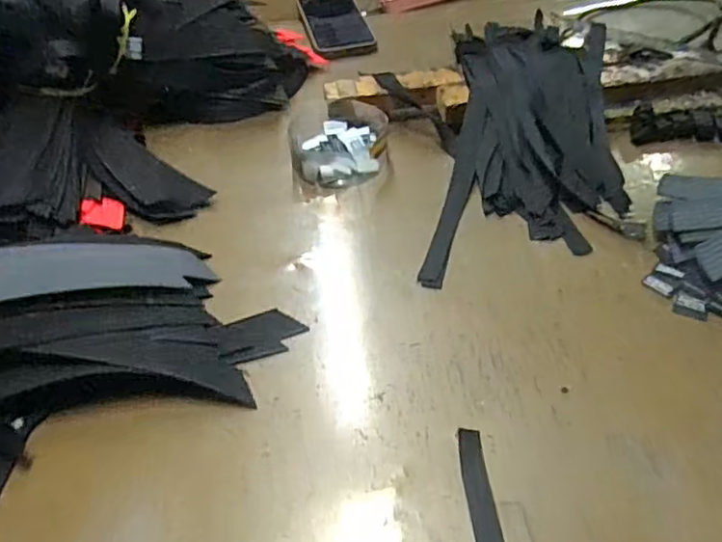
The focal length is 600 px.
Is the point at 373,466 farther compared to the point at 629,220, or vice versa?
the point at 629,220

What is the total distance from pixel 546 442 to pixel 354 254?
22.2 cm

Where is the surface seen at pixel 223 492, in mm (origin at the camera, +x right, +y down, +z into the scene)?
(-88, 141, 383)

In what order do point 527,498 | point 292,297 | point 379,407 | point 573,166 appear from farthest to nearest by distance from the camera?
point 573,166 > point 292,297 > point 379,407 > point 527,498

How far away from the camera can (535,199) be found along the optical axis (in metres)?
0.547

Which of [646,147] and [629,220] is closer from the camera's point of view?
[629,220]

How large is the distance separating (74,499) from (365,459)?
0.188 meters

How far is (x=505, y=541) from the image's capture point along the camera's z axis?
354 mm

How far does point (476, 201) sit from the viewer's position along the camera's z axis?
1.835 feet

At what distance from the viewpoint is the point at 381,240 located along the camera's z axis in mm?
533

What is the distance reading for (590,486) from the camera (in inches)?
14.65

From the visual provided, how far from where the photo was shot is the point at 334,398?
0.421 m

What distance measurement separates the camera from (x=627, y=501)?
0.364 m

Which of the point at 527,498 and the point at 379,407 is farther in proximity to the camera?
the point at 379,407

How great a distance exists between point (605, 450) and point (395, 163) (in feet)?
1.109

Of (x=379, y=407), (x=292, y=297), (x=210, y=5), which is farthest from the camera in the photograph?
(x=210, y=5)

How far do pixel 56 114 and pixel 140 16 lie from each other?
0.443ft

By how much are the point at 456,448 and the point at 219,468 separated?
156 millimetres

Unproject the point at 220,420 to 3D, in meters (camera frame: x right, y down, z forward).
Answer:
(-0.098, 0.104, 0.418)

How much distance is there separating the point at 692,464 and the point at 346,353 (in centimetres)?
23.9

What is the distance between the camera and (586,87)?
61.1 cm

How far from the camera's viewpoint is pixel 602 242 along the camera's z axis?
51.8cm

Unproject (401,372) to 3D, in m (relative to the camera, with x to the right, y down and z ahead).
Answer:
(0.029, 0.074, 0.436)
